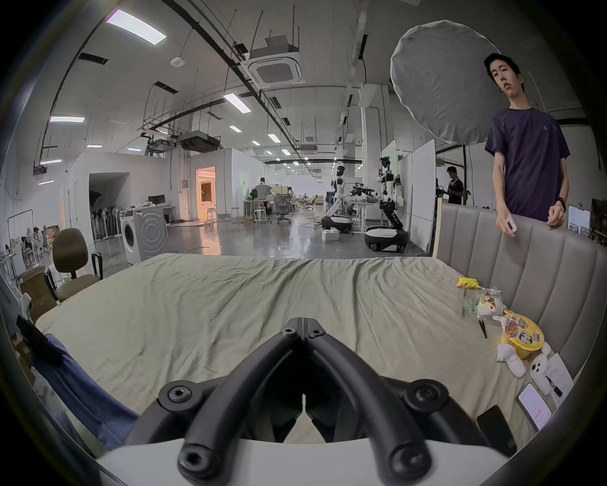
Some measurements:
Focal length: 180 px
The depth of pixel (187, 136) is 5005 mm.
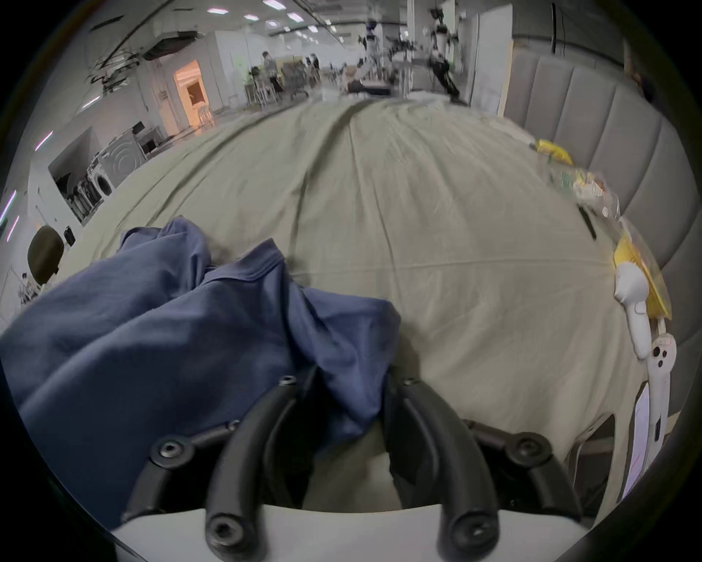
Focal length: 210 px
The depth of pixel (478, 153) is 253 mm.
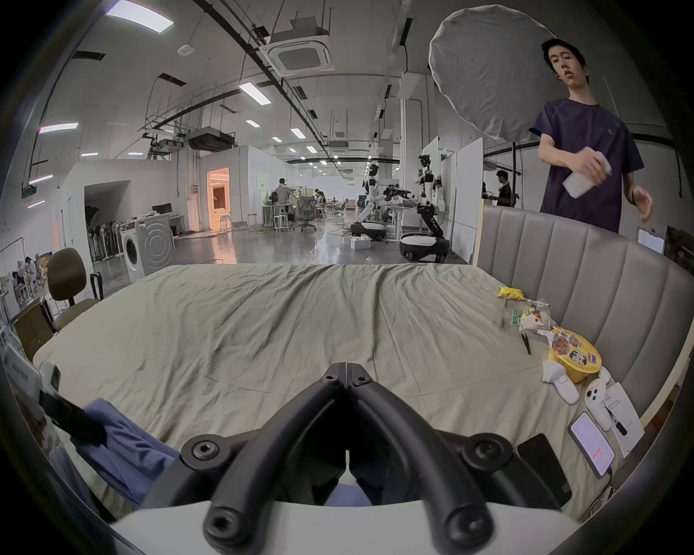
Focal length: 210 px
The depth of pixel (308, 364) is 399 mm.
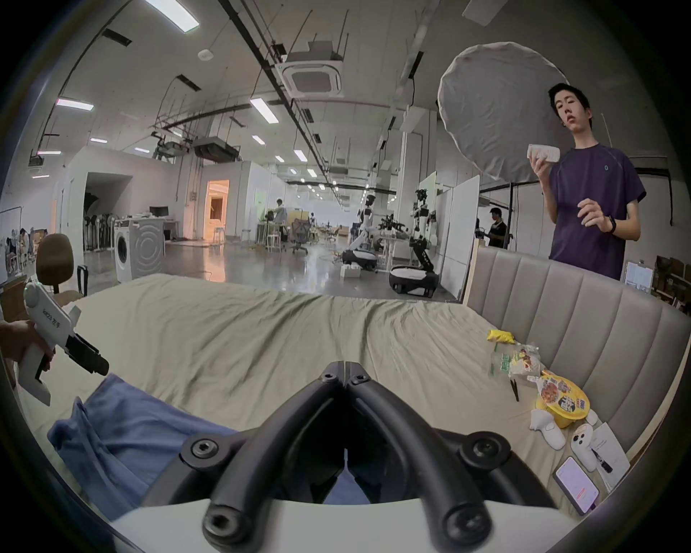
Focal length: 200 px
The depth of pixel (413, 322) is 785 mm.
